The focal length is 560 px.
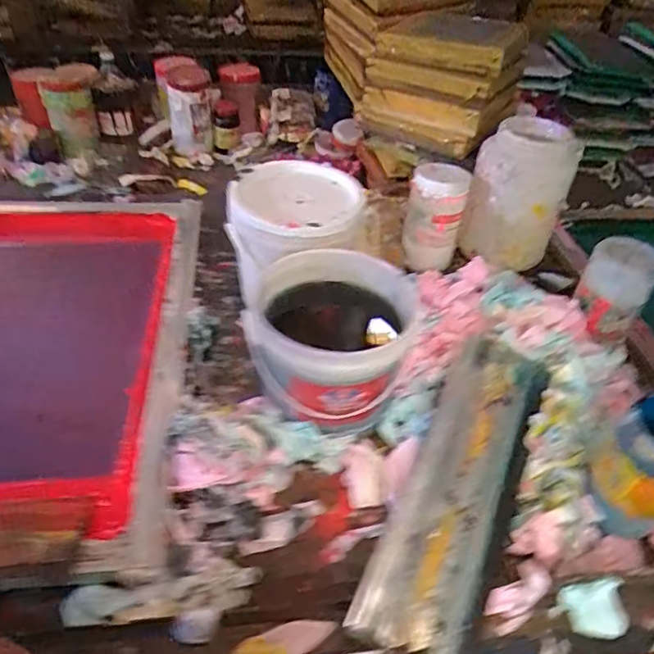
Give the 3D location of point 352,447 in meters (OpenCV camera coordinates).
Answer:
(0.032, 0.150, 0.695)

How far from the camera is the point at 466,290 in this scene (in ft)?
2.905

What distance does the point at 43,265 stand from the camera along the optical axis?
99.1 cm

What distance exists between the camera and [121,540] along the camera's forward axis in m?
0.590

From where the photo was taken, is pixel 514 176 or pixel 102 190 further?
pixel 102 190

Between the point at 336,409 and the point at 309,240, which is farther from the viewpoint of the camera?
the point at 309,240

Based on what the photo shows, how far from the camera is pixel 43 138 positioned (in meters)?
1.120

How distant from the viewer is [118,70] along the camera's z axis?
49.53 inches

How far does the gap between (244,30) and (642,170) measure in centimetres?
120.7

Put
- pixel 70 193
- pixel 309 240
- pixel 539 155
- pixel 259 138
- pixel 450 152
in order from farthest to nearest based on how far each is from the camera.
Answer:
1. pixel 259 138
2. pixel 70 193
3. pixel 450 152
4. pixel 539 155
5. pixel 309 240

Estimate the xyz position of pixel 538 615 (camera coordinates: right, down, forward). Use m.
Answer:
(0.222, 0.303, 0.583)

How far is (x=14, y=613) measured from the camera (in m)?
0.551

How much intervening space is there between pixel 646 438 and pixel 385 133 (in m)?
0.762

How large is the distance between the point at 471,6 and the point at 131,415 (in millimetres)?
1175

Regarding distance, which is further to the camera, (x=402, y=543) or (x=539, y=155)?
(x=539, y=155)

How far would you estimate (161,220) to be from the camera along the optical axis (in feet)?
3.465

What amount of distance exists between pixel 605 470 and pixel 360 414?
279 millimetres

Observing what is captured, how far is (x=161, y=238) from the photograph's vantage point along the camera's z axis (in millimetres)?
1038

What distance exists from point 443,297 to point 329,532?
429 mm

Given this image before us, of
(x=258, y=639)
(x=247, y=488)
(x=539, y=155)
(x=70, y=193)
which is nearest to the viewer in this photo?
(x=258, y=639)

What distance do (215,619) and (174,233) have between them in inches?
27.73

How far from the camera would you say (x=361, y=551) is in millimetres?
624

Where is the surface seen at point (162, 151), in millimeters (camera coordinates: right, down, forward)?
(-370, -396, 1251)
